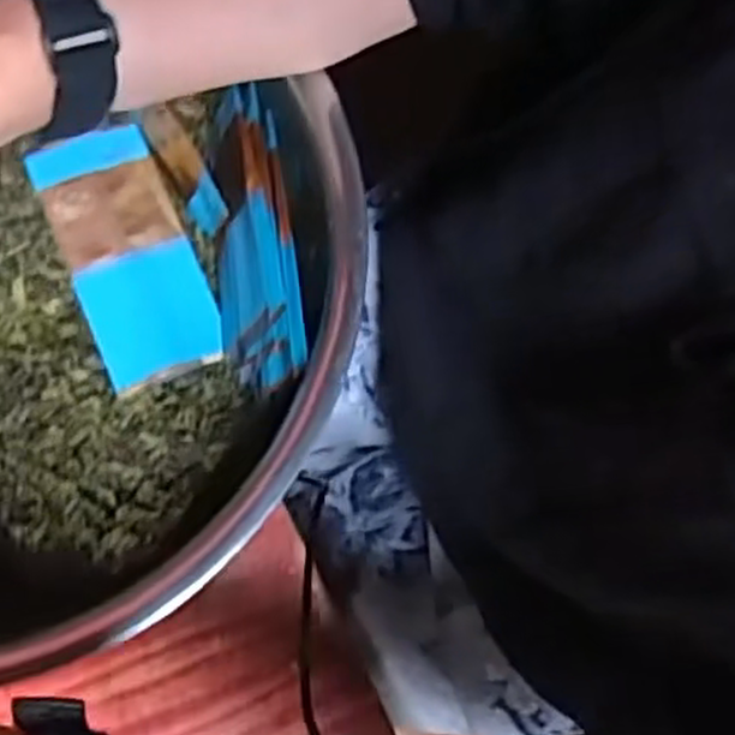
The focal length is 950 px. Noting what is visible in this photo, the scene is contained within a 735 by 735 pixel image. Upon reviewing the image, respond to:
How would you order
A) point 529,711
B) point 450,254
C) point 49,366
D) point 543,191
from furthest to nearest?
1. point 529,711
2. point 450,254
3. point 49,366
4. point 543,191

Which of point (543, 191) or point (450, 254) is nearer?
point (543, 191)

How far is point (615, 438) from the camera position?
14.17 inches

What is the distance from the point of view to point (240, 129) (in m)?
0.425

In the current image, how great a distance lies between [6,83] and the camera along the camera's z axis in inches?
12.63

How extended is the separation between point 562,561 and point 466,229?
0.159m

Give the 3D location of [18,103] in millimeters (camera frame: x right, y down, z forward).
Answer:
(-122, -93, 328)

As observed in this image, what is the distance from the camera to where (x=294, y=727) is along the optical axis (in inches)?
16.60

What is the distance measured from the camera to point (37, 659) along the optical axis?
0.342 meters

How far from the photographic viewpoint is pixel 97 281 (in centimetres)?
42.0

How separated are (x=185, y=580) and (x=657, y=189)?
216mm

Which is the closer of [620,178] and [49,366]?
[620,178]

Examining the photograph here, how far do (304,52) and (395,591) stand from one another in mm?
294

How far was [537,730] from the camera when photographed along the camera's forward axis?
1.700 feet

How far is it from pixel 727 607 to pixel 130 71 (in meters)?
0.276

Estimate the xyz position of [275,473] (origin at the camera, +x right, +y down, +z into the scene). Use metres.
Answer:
(-0.035, 0.040, 0.364)

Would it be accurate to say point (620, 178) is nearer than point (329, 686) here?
Yes

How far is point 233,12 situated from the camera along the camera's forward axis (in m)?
0.352

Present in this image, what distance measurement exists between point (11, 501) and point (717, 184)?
0.994 feet

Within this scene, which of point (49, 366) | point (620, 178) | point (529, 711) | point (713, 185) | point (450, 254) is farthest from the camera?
point (529, 711)

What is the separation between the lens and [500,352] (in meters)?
0.435

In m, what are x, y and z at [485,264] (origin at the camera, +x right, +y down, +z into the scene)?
(0.054, -0.048, 0.436)

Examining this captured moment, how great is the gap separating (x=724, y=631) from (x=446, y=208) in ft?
0.788
